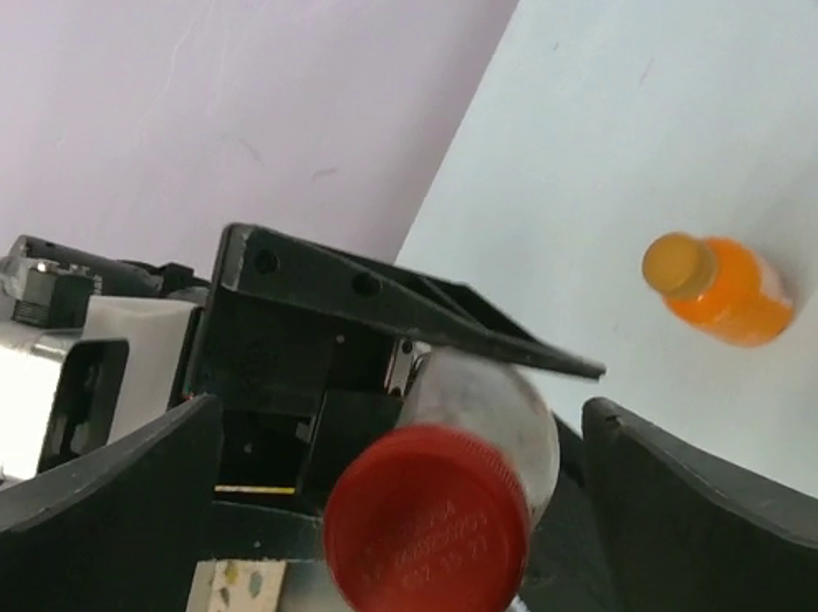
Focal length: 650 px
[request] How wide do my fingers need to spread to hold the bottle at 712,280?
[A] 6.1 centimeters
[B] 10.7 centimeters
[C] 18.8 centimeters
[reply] [A]
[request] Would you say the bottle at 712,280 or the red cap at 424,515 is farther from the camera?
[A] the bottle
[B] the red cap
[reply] [A]
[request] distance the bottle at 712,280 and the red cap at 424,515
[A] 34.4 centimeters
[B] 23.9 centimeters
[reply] [A]
